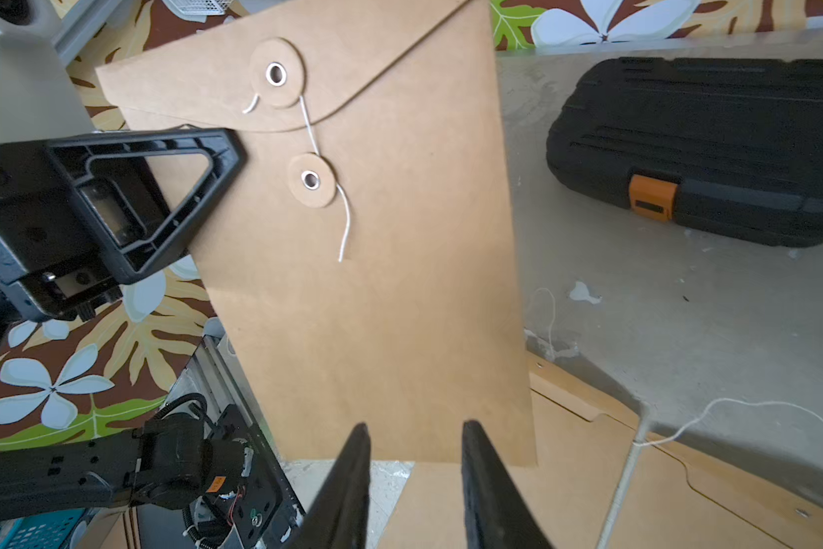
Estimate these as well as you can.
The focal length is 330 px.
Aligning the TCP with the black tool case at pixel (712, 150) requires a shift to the right.
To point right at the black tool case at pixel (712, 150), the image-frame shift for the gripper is up.
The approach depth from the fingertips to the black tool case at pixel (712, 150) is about 9.3 inches.
